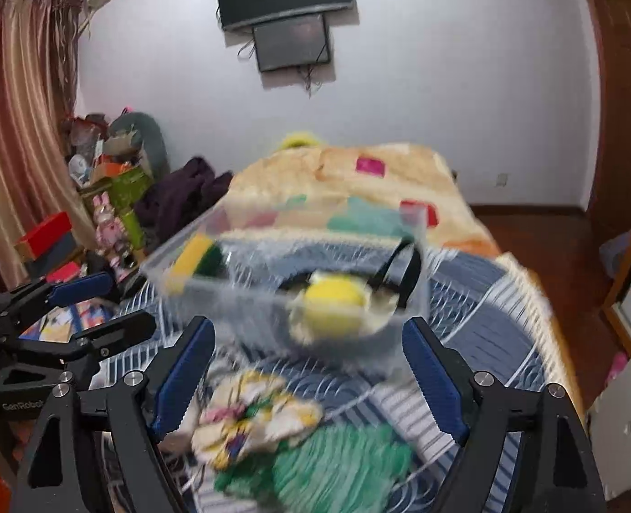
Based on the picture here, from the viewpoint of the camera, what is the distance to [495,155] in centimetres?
138.7

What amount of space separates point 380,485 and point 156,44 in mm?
2083

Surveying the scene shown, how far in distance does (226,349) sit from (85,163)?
2001mm

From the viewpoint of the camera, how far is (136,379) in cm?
6.6

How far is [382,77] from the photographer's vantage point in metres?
1.255

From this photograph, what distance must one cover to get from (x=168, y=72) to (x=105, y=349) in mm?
1865

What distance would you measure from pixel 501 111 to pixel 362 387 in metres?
1.758

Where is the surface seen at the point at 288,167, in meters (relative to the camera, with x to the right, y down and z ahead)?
(-0.081, -0.265, 0.810)

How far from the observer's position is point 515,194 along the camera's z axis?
1.500 metres

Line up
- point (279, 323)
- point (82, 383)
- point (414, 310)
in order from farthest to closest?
point (279, 323) → point (414, 310) → point (82, 383)

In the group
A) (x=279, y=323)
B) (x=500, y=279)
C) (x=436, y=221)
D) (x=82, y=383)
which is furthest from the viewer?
(x=436, y=221)

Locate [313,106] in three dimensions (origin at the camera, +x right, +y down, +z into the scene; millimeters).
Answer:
(-8, -824, 1394)

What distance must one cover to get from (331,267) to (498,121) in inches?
64.22

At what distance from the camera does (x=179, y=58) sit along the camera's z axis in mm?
1250

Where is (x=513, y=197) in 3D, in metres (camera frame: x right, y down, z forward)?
(1.330, -0.382, 1.515)

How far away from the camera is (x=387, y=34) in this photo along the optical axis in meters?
1.108

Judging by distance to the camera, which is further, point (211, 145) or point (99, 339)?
point (211, 145)

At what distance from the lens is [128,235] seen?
970mm

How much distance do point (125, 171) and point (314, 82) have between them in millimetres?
1195

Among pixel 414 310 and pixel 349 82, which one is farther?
pixel 349 82

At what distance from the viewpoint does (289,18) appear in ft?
3.475

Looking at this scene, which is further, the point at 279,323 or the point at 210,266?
the point at 210,266

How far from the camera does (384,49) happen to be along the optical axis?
1.162m
